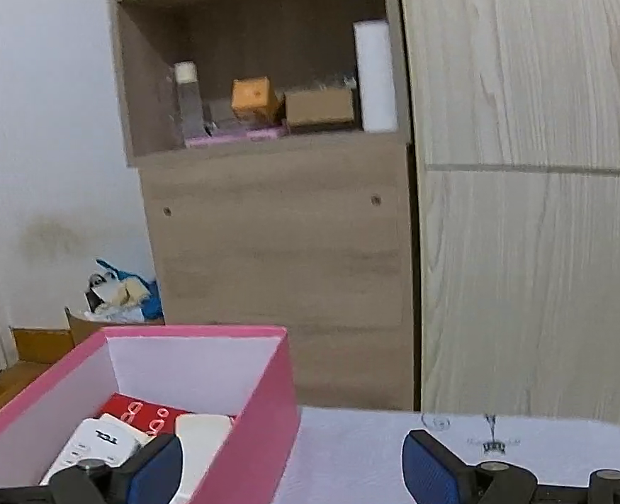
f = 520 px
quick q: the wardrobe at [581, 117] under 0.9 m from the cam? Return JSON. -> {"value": true}
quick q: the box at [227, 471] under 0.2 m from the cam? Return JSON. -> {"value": false}
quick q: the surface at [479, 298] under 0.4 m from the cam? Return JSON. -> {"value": false}
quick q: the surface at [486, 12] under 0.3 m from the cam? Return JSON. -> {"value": false}
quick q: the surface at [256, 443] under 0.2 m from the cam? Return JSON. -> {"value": false}
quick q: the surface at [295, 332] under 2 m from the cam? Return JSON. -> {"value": true}
